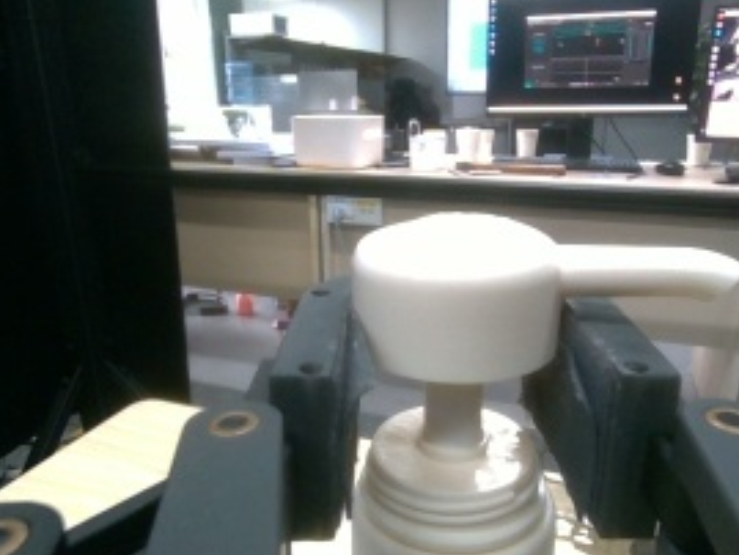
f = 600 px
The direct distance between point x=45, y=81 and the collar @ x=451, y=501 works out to 147 centimetres.
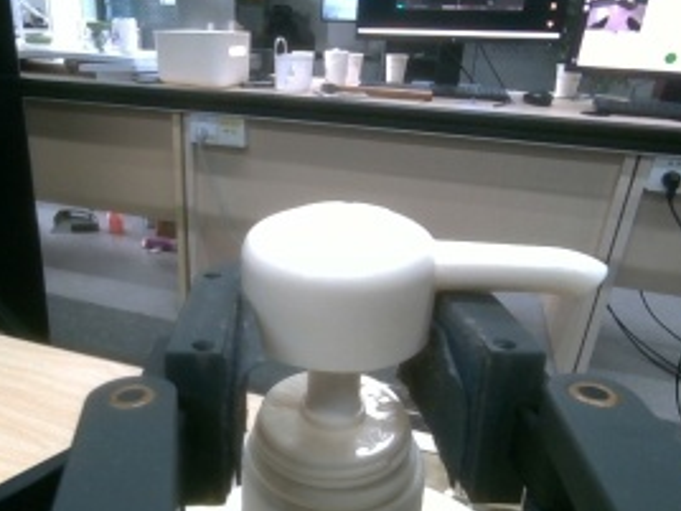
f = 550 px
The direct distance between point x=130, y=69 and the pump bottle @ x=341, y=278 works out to 174 centimetres.
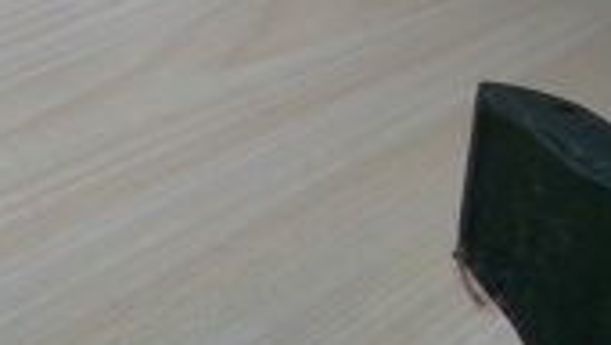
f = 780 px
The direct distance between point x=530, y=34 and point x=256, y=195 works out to 12 centimetres.
